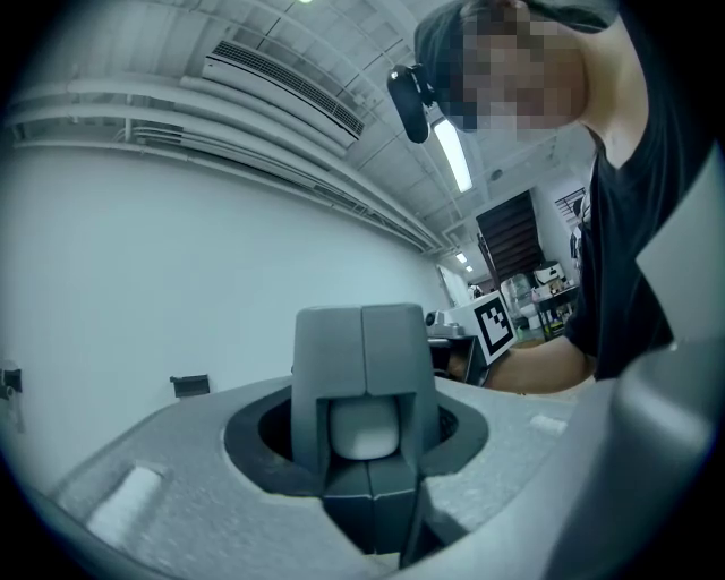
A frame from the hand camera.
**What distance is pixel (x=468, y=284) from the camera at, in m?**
5.000 meters, roughly.

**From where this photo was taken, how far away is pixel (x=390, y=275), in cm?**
Estimated at 223.4 centimeters.

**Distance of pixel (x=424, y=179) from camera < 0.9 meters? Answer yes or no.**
No.

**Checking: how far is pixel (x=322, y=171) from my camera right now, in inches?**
That's 51.8 inches.

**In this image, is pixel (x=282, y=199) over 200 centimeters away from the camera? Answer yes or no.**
No.

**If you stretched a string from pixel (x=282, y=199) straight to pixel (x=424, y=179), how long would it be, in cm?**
It's about 185.6 centimeters.

